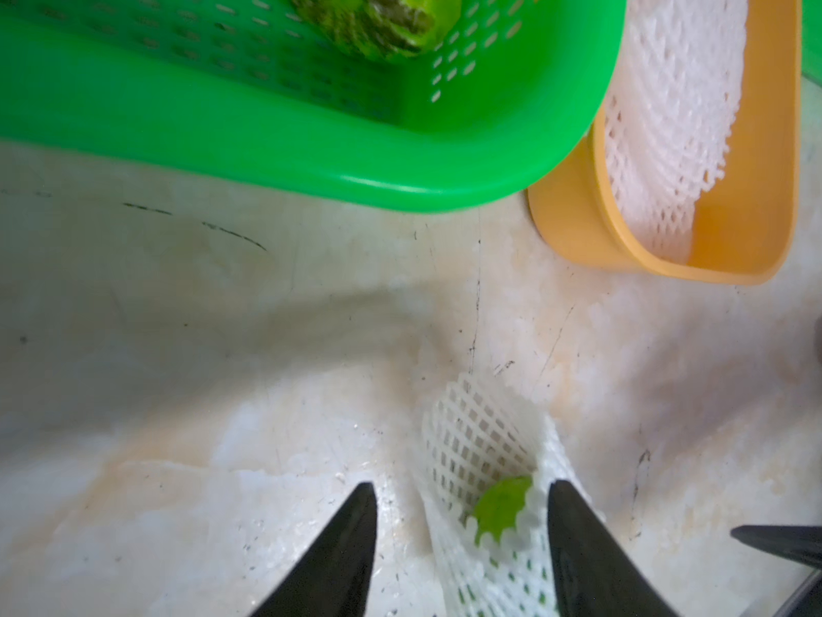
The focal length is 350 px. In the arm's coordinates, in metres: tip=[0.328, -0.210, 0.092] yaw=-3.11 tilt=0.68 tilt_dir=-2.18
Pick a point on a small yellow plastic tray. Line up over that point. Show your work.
Small yellow plastic tray: at (745, 213)
Going straight down, the gripper lands at: (388, 426)
Error right in the image ~ 0.213 m
Error up in the image ~ 0.112 m
Image right, in the arm's axes = (cos(yaw), sin(yaw)) = (cos(-3.11), sin(-3.11)) = (-1.000, -0.032)
Image up, in the arm's axes = (-sin(yaw), cos(yaw)) = (0.032, -1.000)
Move = error right * image right + error up * image up = 0.213 * (-1.000, -0.032) + 0.112 * (0.032, -1.000) = (-0.209, -0.119) m
New position = tip + move = (0.328, -0.210) + (-0.209, -0.119) = (0.119, -0.329) m
Distance to move = sqrt((-0.209)**2 + (-0.119)**2) = 0.241 m
Lined up before moving (within 0.02 m)? 0.241 >= 0.02, so no
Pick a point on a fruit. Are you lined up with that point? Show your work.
Fruit: at (389, 31)
Going straight down, the gripper lands at: (388, 426)
Error right in the image ~ -0.016 m
Error up in the image ~ 0.142 m
Image right, in the arm's axes = (cos(yaw), sin(yaw)) = (cos(-3.11), sin(-3.11)) = (-1.000, -0.032)
Image up, in the arm's axes = (-sin(yaw), cos(yaw)) = (0.032, -1.000)
Move = error right * image right + error up * image up = -0.016 * (-1.000, -0.032) + 0.142 * (0.032, -1.000) = (0.021, -0.141) m
New position = tip + move = (0.328, -0.210) + (0.021, -0.141) = (0.349, -0.351) m
Distance to move = sqrt(0.021**2 + (-0.141)**2) = 0.143 m
Lined up (within 0.02 m)? 0.143 >= 0.02, so no
